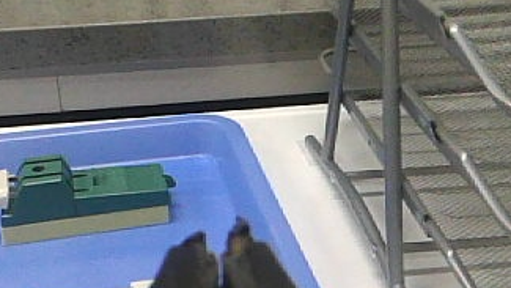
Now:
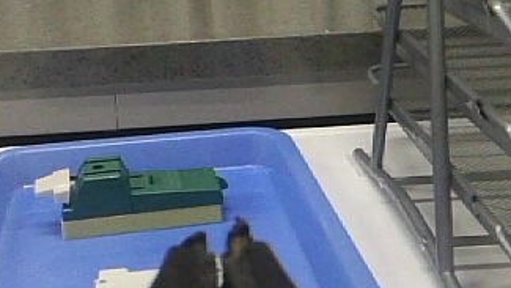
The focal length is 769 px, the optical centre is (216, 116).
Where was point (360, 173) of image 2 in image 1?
[311, 162]
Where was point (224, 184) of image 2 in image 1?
[171, 183]
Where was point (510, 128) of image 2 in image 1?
[464, 156]
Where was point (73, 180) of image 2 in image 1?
[11, 182]
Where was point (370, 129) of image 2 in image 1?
[321, 112]
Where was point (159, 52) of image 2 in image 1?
[103, 33]
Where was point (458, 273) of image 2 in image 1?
[407, 280]
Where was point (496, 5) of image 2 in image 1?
[452, 27]
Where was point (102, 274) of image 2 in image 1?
out of view
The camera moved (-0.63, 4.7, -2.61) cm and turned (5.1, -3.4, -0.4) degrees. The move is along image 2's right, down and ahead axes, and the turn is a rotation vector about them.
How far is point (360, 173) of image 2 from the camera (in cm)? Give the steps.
In image 1: (311, 162)
Lens distortion: small
Without the rotation = (311, 162) rotated by (-5.1, 3.4, 0.4) degrees = (358, 233)
Disparity in y = 233 - 173 = 60 px
Pixels from centre = 233 - 116 = 117 px
Depth = (focal length * move down - pixels from centre * move ahead) / disparity = (769 * 4.7 - 117 * (-2.61)) / 60 = (3614.3 - (-305.37)) / 60 = 3919.67 / 60 = 65.3 cm
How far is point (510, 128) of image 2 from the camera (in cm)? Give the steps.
In image 1: (464, 156)
Lens distortion: small
Without the rotation = (464, 156) rotated by (-5.1, 3.4, 0.4) degrees = (517, 229)
Disparity in y = 229 - 128 = 101 px
Pixels from centre = 229 - 116 = 113 px
Depth = (focal length * move down - pixels from centre * move ahead) / disparity = (769 * 4.7 - 113 * (-2.61)) / 101 = (3614.3 - (-294.93)) / 101 = 3909.23 / 101 = 38.7 cm
